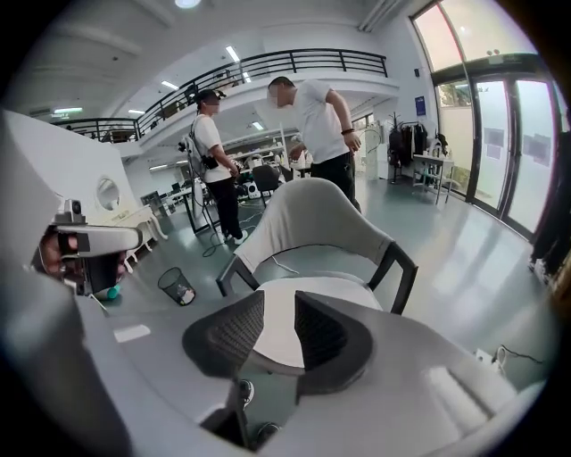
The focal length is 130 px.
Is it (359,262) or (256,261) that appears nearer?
(256,261)

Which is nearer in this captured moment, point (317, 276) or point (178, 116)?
point (317, 276)

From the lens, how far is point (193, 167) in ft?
3.49

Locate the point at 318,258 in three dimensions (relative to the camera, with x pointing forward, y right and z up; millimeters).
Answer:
(1156, 318, -297)

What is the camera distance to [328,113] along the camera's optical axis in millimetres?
705

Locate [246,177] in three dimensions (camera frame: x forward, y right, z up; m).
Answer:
(3.627, -1.029, 1.351)

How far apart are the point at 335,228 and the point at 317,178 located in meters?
0.20

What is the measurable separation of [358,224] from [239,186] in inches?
127.31

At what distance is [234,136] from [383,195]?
518.5 centimetres

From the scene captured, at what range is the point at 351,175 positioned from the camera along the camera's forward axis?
846 mm

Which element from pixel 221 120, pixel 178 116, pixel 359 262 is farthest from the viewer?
pixel 221 120

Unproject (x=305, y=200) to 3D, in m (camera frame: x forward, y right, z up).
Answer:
(0.496, 0.084, 0.092)

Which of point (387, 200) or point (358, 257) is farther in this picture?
point (387, 200)

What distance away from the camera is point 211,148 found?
993mm

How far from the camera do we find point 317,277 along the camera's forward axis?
19.28 inches

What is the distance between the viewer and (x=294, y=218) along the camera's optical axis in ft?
1.70

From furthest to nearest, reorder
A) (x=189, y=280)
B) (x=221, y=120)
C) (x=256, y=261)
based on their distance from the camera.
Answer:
(x=221, y=120)
(x=189, y=280)
(x=256, y=261)

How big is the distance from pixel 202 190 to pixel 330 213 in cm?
126.2

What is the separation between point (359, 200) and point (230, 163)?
2.06 meters

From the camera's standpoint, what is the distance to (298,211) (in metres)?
0.51

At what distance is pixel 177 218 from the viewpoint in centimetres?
346.9

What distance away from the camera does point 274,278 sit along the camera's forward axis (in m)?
1.05

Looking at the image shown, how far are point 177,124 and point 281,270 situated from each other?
14.359ft
